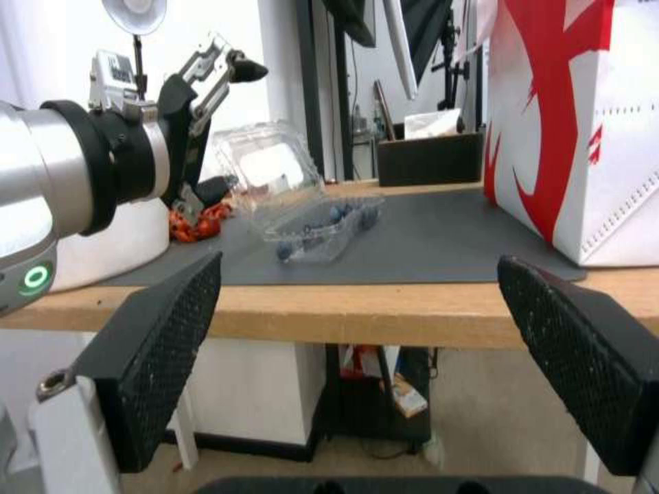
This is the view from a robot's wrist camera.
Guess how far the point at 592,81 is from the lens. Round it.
10 inches
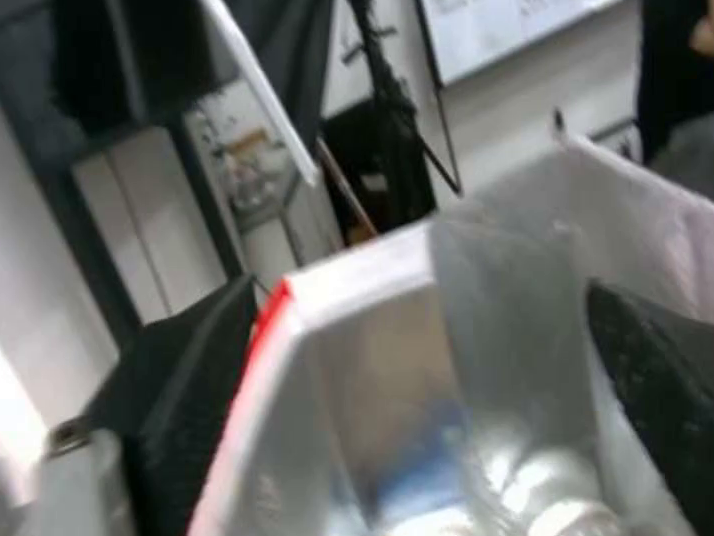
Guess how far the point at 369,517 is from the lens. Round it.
14 inches
